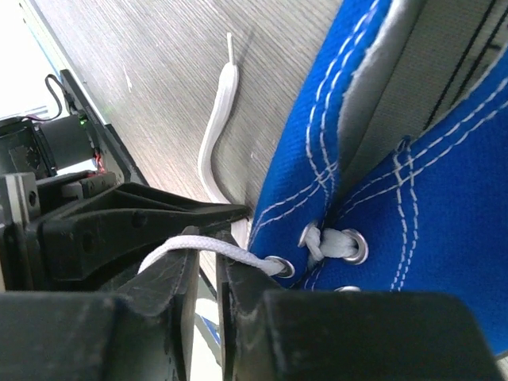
Question: So how far away from us is the metal eyelet at pixel (x=353, y=247) in this picture?
Answer: Roughly 0.091m.

Question: Would you say the metal eyelet at pixel (x=353, y=247) is left or right of the gripper?
Answer: Easy: right.

